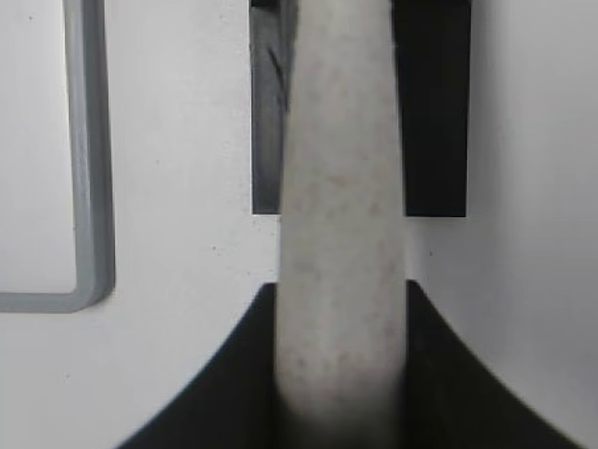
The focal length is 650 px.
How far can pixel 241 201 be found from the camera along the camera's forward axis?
24.6 cm

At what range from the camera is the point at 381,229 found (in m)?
0.09

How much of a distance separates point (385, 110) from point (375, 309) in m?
0.03

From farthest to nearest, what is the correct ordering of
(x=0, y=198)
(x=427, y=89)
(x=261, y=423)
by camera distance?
1. (x=0, y=198)
2. (x=427, y=89)
3. (x=261, y=423)

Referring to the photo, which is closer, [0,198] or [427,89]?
[427,89]

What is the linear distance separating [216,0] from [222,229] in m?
0.08

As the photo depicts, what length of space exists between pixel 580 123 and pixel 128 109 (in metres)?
0.17

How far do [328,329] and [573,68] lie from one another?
180 millimetres

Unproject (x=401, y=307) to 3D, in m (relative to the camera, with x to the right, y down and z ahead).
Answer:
(0.014, 0.011, 0.089)

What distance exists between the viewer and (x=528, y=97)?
22.6 cm

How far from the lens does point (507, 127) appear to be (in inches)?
9.01

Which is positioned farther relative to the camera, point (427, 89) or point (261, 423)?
point (427, 89)

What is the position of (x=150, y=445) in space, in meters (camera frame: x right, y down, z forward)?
(-0.016, 0.024, 0.073)

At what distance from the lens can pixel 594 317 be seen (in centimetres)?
23.6

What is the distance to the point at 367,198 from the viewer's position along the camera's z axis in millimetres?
85

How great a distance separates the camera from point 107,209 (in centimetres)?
25.2

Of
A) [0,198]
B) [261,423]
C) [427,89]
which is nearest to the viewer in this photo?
[261,423]

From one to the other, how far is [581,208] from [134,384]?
7.20 inches

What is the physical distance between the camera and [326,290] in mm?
85

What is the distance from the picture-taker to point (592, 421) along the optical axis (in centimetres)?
24.3

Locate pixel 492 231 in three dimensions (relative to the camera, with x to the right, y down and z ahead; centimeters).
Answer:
(7.2, 0.3, 23.6)

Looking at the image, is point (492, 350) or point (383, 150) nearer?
point (383, 150)
